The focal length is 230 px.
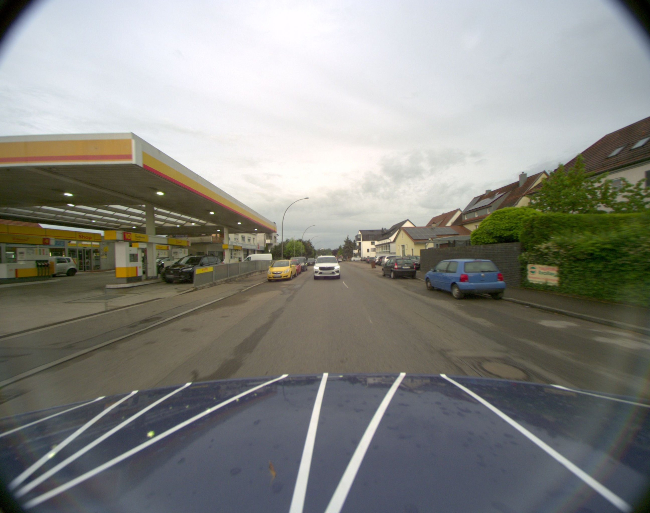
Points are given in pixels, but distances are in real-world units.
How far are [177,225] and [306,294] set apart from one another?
20.6 m

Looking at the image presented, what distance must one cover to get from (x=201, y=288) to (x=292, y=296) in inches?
216

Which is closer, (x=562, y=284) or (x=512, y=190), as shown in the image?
(x=562, y=284)

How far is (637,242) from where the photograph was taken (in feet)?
19.7

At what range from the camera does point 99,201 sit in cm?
1315

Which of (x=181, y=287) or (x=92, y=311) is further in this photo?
(x=181, y=287)

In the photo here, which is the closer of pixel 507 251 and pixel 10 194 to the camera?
pixel 507 251

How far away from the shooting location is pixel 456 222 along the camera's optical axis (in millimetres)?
42796

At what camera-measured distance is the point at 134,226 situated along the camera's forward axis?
2381cm

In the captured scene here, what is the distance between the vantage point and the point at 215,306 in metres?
8.63

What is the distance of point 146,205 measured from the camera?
13.7 metres

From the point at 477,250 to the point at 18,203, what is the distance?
1019 inches

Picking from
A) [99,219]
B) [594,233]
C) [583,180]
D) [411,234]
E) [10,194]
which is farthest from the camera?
[411,234]

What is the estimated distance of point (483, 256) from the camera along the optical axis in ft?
38.4

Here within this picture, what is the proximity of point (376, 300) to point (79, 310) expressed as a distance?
10.5 metres

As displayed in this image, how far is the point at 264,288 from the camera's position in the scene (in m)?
13.2

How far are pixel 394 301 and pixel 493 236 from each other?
27.8ft

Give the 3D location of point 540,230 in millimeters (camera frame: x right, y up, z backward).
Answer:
(8104, 1102, -8651)

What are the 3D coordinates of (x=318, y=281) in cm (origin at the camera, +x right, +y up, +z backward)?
(-52, -153, -1516)

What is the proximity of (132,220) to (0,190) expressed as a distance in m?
10.4

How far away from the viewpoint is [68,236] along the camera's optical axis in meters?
20.3

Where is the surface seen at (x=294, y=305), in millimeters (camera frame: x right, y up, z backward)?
(-1128, -1666, -8087)

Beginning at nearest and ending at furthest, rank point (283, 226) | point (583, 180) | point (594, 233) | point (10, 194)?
point (594, 233)
point (10, 194)
point (583, 180)
point (283, 226)
